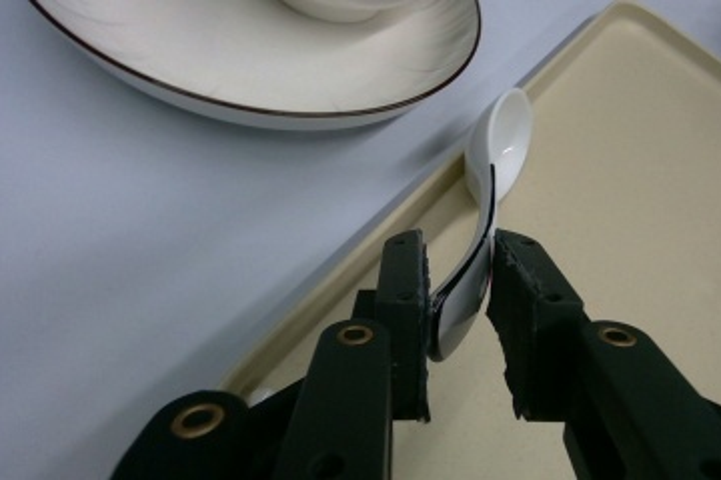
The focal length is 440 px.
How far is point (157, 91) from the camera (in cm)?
13.5
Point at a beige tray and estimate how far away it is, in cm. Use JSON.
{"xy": [675, 197], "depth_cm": 23.0}
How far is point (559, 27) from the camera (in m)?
0.288
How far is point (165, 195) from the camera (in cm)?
15.0
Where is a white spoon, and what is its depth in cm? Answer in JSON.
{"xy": [499, 141], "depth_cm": 16.5}
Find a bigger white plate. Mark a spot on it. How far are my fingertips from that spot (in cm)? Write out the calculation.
Where the fingertips would meet: pixel (457, 269), depth ≈ 11.4 cm
Bigger white plate: pixel (257, 65), depth ≈ 17.9 cm
Ahead = object depth - fingertip depth = 17.9 - 11.4 = 6.5 cm
Right of the fingertips ≈ -7.7 cm
Down from the fingertips ≈ -8.0 cm
Total distance = √(ahead² + right² + down²) = √(6.5² + (-7.7)² + (-8.0)²) = 12.9 cm
